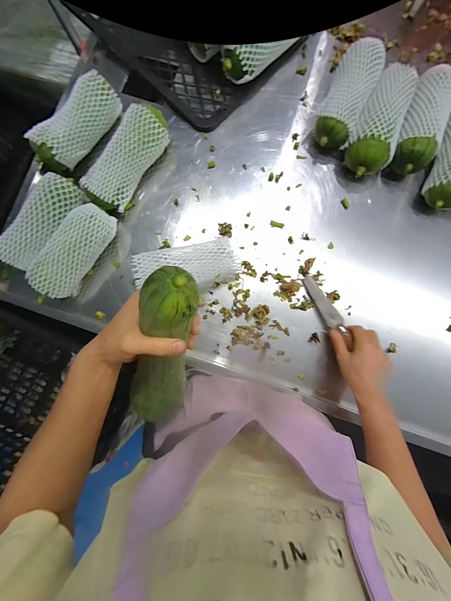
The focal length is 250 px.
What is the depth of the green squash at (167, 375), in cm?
27.9
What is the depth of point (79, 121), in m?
0.440
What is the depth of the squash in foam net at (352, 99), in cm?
47.9
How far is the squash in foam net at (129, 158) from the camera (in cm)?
48.1
